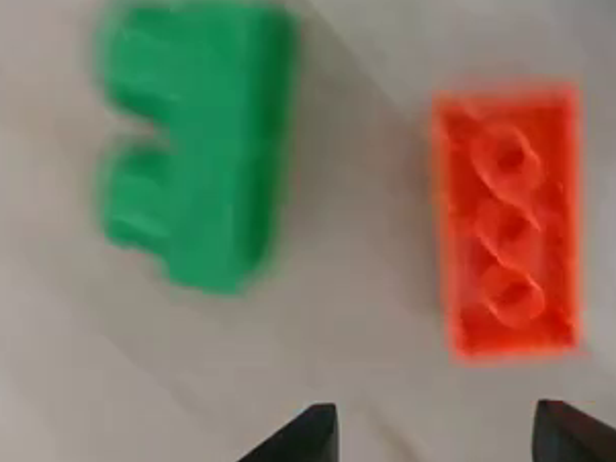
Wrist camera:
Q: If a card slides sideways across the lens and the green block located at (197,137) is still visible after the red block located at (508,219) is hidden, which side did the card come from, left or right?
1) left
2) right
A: 2
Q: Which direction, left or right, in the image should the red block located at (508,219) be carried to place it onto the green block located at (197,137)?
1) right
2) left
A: 2
